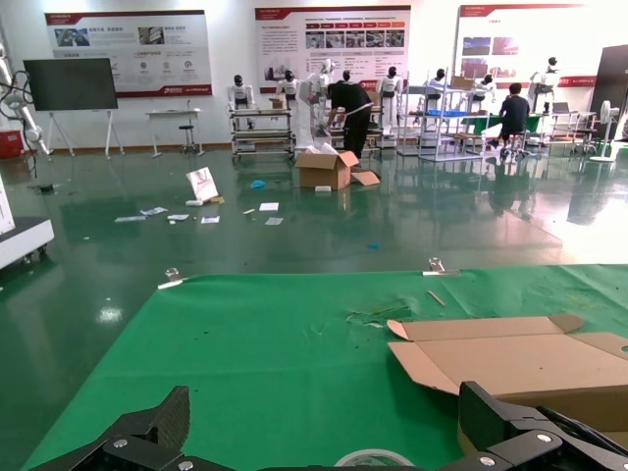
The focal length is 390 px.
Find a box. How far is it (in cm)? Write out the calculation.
Pixel: (319, 169)
Opposite edges: (299, 169), (350, 170)
Span in pixels = √((350 − 299)² + (170 − 169)²) = 51 px
Real span ≈ 57.2 cm
Depth = focal length × real span ÷ span in pixels = 390 × 57.2 ÷ 51 = 437.4 cm
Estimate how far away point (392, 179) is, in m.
4.532
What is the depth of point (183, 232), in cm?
307.6
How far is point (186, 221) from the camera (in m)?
3.316
